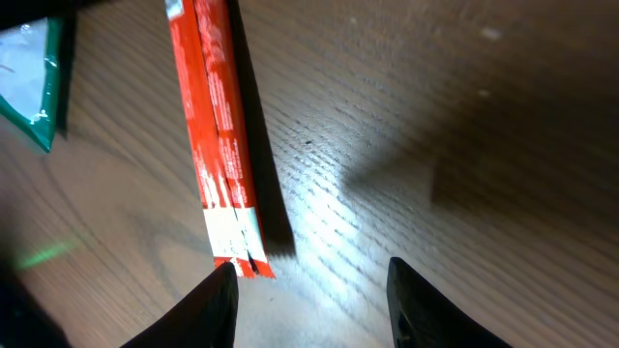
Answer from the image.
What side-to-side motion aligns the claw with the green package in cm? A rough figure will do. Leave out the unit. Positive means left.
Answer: +15
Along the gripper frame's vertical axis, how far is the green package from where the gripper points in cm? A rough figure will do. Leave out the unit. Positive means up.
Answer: +4
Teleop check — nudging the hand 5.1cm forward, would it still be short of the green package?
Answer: Yes
